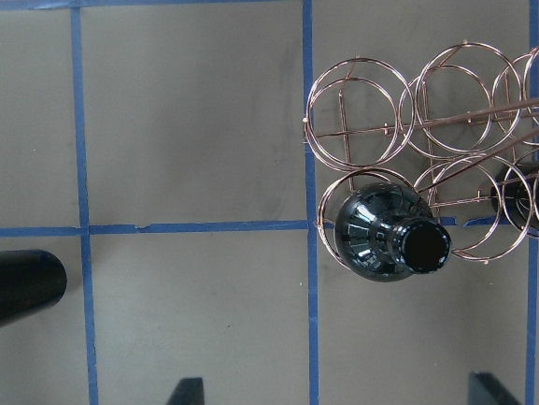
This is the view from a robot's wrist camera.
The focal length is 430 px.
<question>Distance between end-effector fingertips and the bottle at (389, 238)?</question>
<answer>About 95 mm</answer>
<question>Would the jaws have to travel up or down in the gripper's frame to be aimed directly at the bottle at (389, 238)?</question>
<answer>Up</answer>
